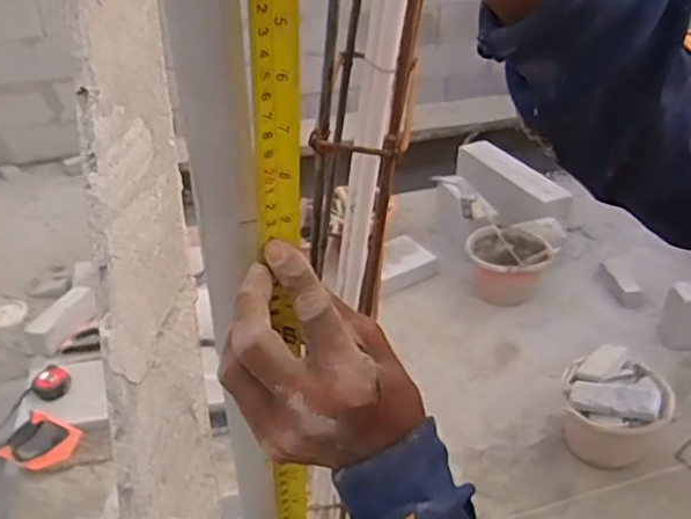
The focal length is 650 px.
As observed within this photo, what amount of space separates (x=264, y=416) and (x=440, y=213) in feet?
8.71

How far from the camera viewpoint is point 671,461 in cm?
180.0

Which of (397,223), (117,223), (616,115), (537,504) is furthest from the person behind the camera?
(397,223)

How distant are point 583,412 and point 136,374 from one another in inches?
68.97

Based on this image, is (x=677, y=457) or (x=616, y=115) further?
(x=677, y=457)

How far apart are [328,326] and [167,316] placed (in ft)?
0.67

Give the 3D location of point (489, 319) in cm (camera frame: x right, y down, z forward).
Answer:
(52.4, 21.8, 238.0)

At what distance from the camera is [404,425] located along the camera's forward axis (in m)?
0.34

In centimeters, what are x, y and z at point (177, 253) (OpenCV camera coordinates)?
(-3.4, -0.1, 13.0)

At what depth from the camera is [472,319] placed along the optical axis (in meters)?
2.40

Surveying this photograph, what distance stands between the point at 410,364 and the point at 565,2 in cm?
204.7

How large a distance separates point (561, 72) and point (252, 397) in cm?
21.1

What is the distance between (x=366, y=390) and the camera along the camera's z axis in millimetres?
315

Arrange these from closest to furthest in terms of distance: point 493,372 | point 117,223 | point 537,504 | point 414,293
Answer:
point 117,223 → point 537,504 → point 493,372 → point 414,293

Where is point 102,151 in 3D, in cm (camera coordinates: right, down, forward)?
(-4.8, -2.1, 12.9)

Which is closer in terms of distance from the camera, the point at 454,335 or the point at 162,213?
the point at 162,213

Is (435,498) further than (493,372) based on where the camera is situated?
No

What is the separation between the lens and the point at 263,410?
32.7 centimetres

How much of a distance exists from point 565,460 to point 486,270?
830 millimetres

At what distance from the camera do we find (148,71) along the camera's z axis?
13.3 cm

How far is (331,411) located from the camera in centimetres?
31.4

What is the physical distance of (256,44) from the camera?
292 mm

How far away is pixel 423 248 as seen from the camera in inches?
105.12
